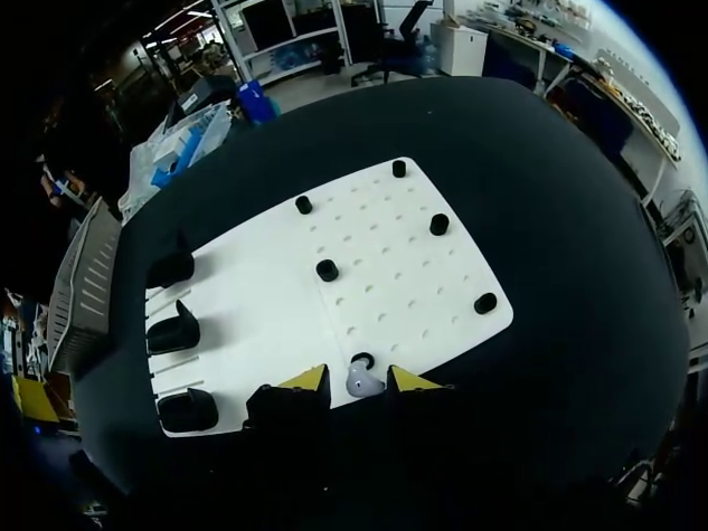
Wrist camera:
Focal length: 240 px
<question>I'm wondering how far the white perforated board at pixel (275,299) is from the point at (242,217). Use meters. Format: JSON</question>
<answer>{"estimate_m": 0.099}</answer>
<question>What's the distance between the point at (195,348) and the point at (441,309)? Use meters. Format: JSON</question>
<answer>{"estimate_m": 0.182}</answer>
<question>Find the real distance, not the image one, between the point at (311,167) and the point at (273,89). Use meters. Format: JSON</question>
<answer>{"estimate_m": 2.907}</answer>
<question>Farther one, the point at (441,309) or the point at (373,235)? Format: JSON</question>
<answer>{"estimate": "point at (373,235)"}</answer>
